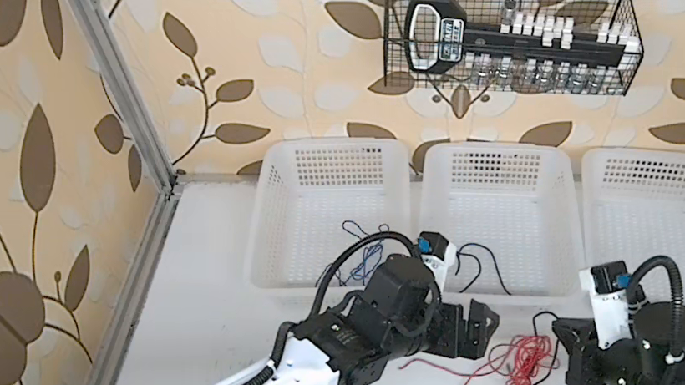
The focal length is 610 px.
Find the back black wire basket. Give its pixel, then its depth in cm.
(456, 18), 83.2 cm
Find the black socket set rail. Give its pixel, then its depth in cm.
(440, 36), 85.5 cm
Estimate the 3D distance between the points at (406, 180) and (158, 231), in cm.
51.2
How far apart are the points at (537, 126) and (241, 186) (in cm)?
59.2
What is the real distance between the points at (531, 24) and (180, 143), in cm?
72.8
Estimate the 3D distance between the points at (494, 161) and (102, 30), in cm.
69.9
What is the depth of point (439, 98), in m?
1.113
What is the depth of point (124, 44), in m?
1.036
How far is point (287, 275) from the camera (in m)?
1.076
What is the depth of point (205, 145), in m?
1.202
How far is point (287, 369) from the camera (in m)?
0.552
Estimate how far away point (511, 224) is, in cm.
114.9
